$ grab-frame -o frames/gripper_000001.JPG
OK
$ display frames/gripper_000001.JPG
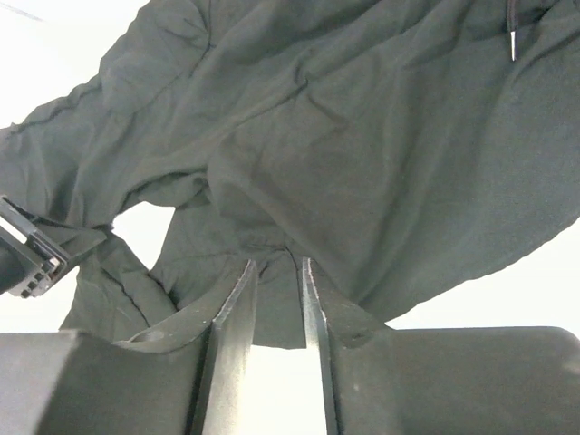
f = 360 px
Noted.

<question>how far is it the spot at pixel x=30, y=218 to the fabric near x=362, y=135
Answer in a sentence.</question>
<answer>The distance separating the spot at pixel x=30, y=218 and the fabric near x=362, y=135 is roughly 367 mm.</answer>
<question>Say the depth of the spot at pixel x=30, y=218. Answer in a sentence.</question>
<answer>The camera depth at the spot at pixel x=30, y=218 is 391 mm.</answer>
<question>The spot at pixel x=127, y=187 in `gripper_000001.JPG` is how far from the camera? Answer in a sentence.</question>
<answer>Along the camera's viewing axis, the spot at pixel x=127, y=187 in `gripper_000001.JPG` is 420 mm out.</answer>
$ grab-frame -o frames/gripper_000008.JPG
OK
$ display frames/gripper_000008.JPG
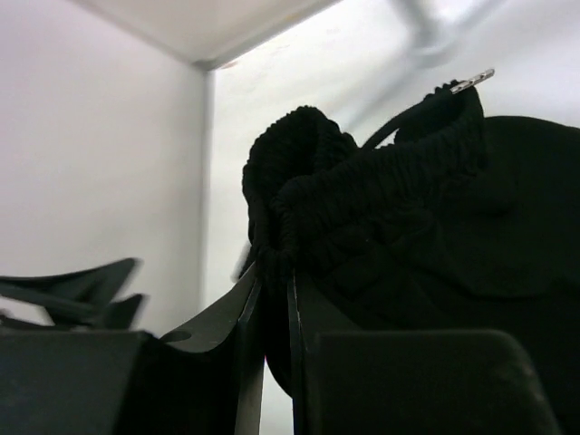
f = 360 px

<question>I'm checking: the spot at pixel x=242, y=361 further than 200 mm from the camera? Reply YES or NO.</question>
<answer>NO</answer>
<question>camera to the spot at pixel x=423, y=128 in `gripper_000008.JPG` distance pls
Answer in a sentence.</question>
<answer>The camera depth at the spot at pixel x=423, y=128 in `gripper_000008.JPG` is 218 mm.</answer>
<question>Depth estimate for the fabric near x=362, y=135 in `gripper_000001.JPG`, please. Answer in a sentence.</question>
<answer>The distance between the camera and the fabric near x=362, y=135 in `gripper_000001.JPG` comes out to 286 mm.</answer>
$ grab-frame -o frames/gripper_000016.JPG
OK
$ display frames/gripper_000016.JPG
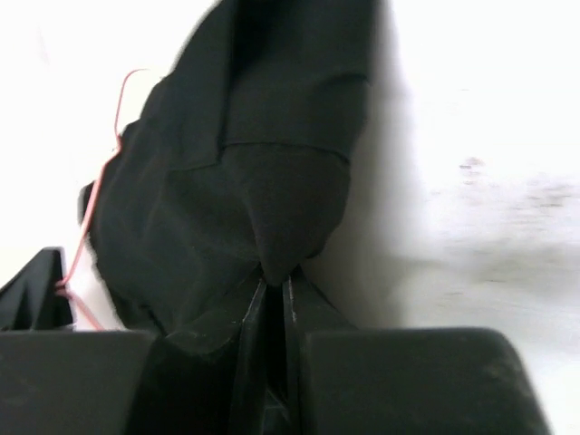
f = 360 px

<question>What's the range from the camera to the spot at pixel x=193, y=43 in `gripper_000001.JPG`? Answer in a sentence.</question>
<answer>The distance from the camera to the spot at pixel x=193, y=43 in `gripper_000001.JPG` is 394 mm.</answer>
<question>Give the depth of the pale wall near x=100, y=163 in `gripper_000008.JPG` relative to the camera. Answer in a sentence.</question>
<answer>Relative to the camera, the pale wall near x=100, y=163 in `gripper_000008.JPG` sits at a depth of 618 mm.</answer>
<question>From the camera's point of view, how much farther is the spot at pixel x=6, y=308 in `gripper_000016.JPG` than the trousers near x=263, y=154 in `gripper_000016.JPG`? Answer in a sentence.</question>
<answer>The camera's distance to the spot at pixel x=6, y=308 in `gripper_000016.JPG` is greater than its distance to the trousers near x=263, y=154 in `gripper_000016.JPG` by 176 mm.</answer>
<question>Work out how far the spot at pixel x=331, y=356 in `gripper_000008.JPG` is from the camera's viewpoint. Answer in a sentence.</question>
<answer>The camera sees the spot at pixel x=331, y=356 in `gripper_000008.JPG` at a depth of 33 mm.</answer>
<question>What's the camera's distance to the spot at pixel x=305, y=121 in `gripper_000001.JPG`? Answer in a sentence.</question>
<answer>Seen from the camera, the spot at pixel x=305, y=121 in `gripper_000001.JPG` lies at a depth of 303 mm.</answer>
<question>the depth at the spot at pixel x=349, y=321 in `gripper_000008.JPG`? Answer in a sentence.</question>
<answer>From the lens, the spot at pixel x=349, y=321 in `gripper_000008.JPG` is about 82 mm away.</answer>
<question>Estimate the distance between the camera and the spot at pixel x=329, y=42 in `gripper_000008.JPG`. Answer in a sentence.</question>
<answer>The camera sees the spot at pixel x=329, y=42 in `gripper_000008.JPG` at a depth of 560 mm.</answer>
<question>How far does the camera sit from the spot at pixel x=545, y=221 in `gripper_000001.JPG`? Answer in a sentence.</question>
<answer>By my estimate, the spot at pixel x=545, y=221 in `gripper_000001.JPG` is 225 mm from the camera.</answer>
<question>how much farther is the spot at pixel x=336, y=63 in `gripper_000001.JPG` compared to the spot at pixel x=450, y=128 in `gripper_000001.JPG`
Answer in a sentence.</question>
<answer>Behind the spot at pixel x=450, y=128 in `gripper_000001.JPG`, at a greater camera distance, sits the spot at pixel x=336, y=63 in `gripper_000001.JPG`, by 47 mm.</answer>
